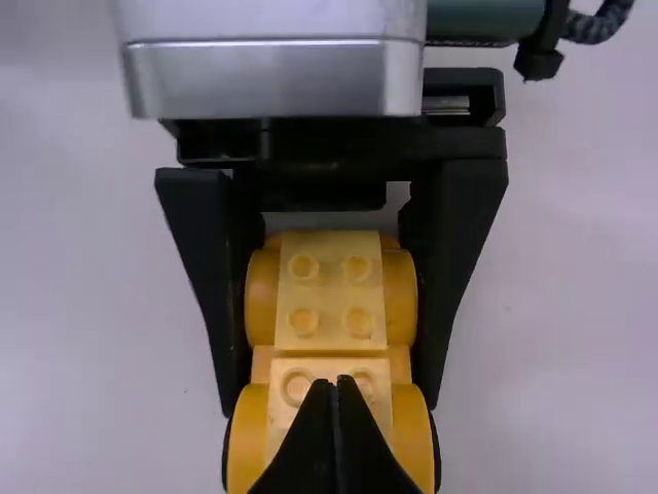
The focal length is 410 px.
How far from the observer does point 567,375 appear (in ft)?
0.475

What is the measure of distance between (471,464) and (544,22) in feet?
0.417

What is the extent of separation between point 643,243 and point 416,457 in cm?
14.2

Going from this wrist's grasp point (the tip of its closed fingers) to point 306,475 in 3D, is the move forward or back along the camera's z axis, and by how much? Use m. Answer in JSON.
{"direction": "back", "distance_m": 0.039}

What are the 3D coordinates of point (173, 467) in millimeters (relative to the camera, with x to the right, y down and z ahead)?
(-53, 72, 134)

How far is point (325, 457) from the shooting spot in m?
0.062

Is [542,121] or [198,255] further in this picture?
[542,121]

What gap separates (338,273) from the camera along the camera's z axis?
12.2cm

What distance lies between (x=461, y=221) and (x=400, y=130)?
0.030m

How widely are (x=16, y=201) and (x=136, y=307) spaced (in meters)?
0.092

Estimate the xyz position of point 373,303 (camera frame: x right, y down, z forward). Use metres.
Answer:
(0.013, 0.015, 0.119)

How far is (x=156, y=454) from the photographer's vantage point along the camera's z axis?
13.6cm

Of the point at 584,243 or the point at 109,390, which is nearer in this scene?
the point at 109,390

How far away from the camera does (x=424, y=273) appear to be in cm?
12.3

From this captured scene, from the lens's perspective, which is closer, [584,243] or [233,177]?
[233,177]

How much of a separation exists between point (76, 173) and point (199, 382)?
0.130 meters

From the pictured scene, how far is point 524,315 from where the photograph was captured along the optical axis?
0.156 meters

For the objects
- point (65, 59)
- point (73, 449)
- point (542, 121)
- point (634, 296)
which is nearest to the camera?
point (73, 449)

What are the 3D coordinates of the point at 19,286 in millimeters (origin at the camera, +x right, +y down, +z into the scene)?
(-133, 15, 170)

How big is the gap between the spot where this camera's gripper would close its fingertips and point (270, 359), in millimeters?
33

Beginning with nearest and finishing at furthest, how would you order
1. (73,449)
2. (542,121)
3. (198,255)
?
(198,255) → (73,449) → (542,121)

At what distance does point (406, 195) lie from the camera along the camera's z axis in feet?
0.611

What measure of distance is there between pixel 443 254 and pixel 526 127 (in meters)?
0.132

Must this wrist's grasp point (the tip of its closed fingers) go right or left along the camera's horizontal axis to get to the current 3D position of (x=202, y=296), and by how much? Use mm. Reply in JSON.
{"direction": "left", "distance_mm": 38}

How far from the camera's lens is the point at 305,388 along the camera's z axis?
10.9 centimetres

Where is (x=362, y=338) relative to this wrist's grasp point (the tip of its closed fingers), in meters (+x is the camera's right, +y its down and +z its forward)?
(0.008, -0.010, 0.020)

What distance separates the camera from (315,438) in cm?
6.5
